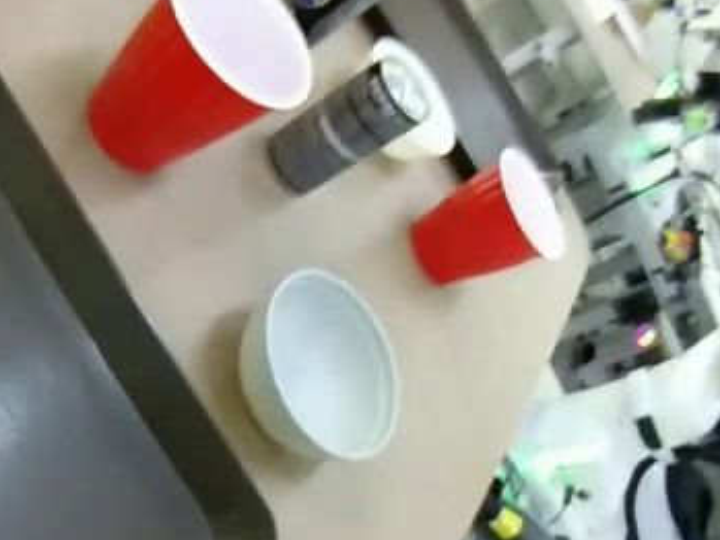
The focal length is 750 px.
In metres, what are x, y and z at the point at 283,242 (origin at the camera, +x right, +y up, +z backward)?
(-0.051, 0.019, -0.503)

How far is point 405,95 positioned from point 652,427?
626mm

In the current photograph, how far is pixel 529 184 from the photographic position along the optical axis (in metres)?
0.635

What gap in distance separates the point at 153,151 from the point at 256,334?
117 millimetres

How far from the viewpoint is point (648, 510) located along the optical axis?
116.6cm

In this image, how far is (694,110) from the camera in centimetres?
88.7

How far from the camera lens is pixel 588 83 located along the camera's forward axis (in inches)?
101.78

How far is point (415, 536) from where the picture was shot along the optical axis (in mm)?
497

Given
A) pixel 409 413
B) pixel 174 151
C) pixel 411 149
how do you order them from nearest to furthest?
pixel 174 151 < pixel 409 413 < pixel 411 149

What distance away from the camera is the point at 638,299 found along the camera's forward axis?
95.27 inches

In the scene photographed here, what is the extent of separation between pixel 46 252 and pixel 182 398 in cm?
9.8

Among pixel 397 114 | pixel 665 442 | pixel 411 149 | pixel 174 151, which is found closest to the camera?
pixel 174 151

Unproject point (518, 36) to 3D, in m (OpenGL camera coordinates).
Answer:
(0.570, 0.811, -2.499)

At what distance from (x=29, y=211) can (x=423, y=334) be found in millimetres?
352

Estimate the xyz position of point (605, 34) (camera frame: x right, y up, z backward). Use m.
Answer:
(0.789, 0.739, -2.207)

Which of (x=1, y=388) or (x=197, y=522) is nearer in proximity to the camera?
(x=1, y=388)

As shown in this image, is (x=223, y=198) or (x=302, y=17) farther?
(x=302, y=17)

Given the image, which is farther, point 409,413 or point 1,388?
point 409,413

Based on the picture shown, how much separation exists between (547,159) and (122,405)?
0.795 meters

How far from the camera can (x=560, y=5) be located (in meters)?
2.194

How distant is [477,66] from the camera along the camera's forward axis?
39.16 inches

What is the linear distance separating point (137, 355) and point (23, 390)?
61 millimetres

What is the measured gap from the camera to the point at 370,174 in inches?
25.11
